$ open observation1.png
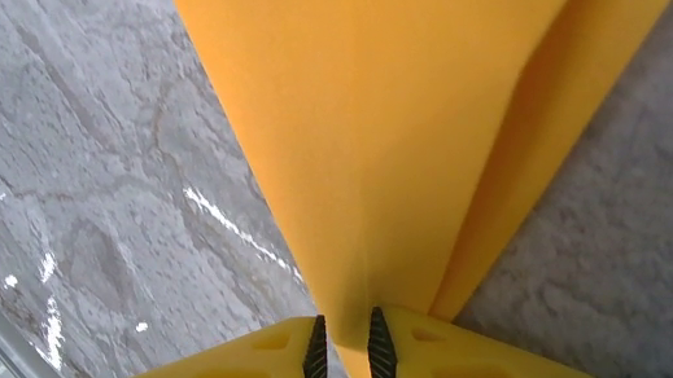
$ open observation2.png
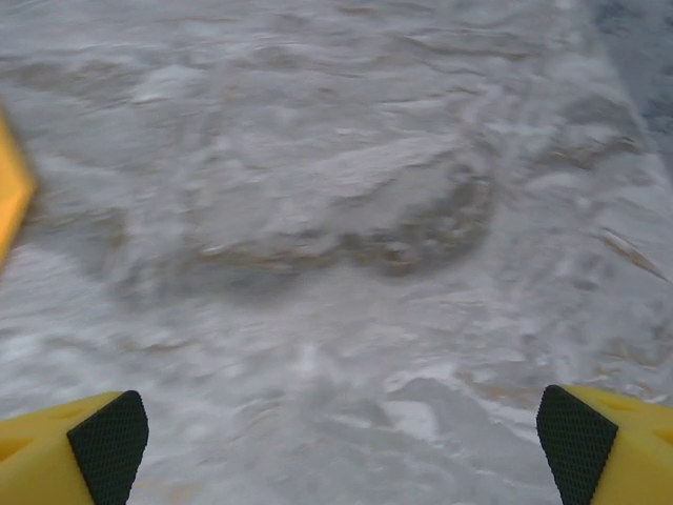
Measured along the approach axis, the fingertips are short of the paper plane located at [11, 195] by 185 mm.
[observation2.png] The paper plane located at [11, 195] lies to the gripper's left.
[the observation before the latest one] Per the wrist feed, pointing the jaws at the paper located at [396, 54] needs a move up.
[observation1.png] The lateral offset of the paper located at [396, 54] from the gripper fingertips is 7 mm right.
